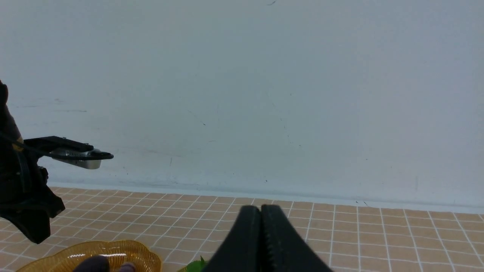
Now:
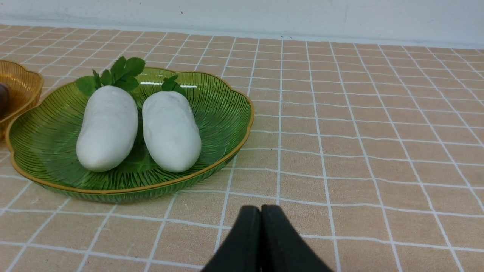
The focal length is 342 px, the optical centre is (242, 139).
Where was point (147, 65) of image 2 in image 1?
hidden
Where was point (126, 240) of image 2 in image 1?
out of view
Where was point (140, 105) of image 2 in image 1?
out of view
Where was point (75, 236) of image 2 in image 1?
out of view
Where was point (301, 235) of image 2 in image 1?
out of view
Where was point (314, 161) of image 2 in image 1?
out of view
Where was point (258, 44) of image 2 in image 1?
[334, 211]
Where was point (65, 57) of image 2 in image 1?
[174, 226]
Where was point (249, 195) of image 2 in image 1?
out of view
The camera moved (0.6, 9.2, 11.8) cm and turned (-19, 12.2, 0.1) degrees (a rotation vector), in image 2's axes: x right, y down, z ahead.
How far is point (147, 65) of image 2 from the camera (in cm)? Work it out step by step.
In image 1: hidden, so can't triangulate
Depth by eye: about 60.3 cm
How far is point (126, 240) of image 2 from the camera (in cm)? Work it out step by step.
In image 1: out of view, so can't triangulate
Depth by eye: about 28.2 cm
